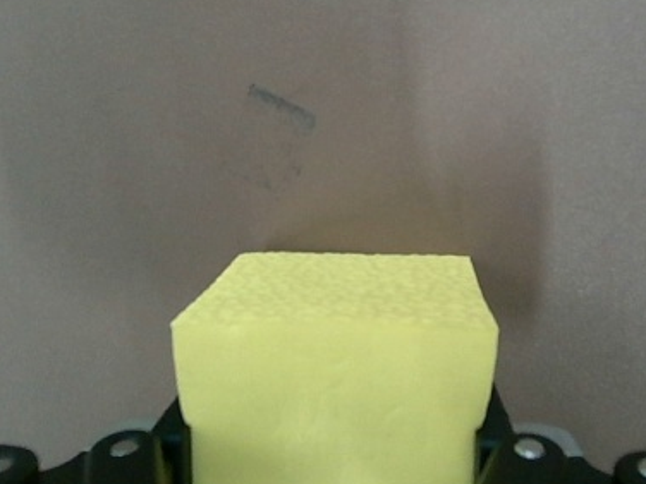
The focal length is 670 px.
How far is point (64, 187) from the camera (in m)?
0.18
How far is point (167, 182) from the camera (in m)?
0.18
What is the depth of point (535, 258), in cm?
17.4
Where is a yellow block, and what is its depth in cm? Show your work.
Position in the image: (334, 371)
Opposite edges: (182, 408), (485, 408)
Apparent size = 485 - 182 = 303 px
Actual size: about 5.5 cm
Distance = focal length * actual size / apparent size = 670 * 5.5 / 303 = 12.2 cm
